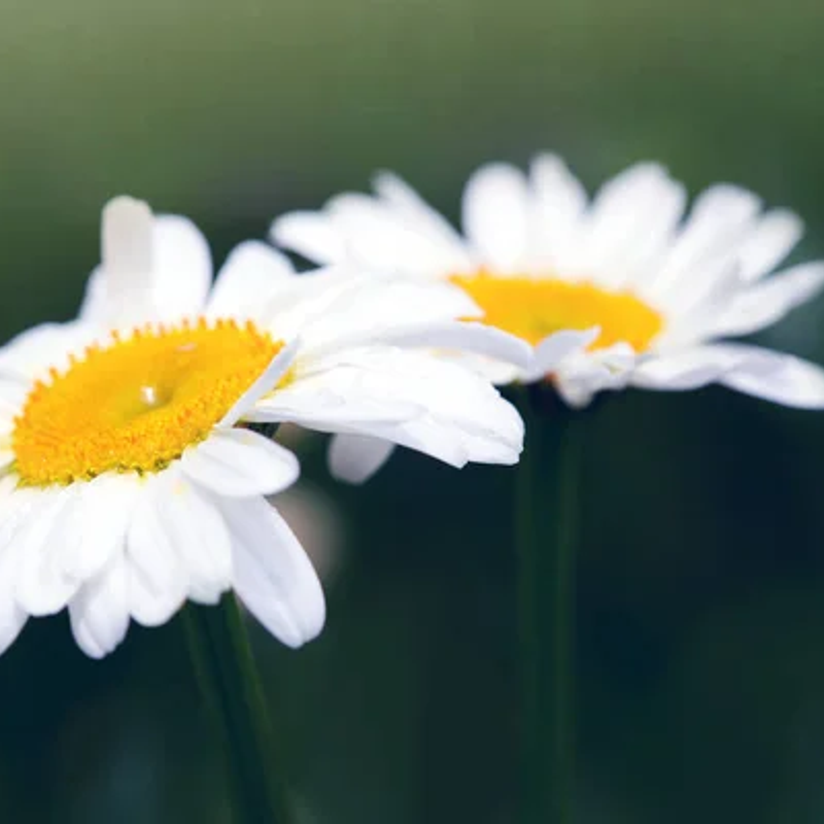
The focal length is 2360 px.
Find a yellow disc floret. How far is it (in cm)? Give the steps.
Pixel: (136, 400)
Endpoints: (15, 454), (275, 338)
Span in pixels = sqrt((275 - 15)^2 + (454 - 338)^2) = 285 px
Actual span: about 2.0 cm
Distance = focal length * actual span / span in pixels = 2360 * 2.0 / 285 = 16.6 cm
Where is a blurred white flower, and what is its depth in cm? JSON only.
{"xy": [596, 275], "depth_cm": 20.0}
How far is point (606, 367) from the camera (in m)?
0.17
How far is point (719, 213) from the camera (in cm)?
19.7
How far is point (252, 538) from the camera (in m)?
0.15
